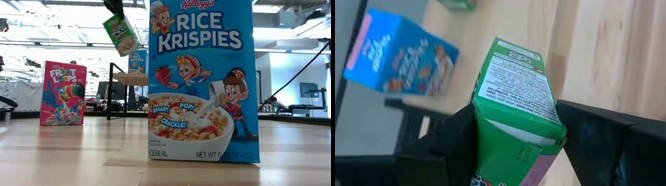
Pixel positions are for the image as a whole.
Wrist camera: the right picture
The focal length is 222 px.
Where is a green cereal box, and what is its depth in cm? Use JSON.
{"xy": [514, 112], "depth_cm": 8.7}
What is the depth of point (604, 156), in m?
0.065
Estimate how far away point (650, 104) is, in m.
0.370
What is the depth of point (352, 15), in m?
1.820
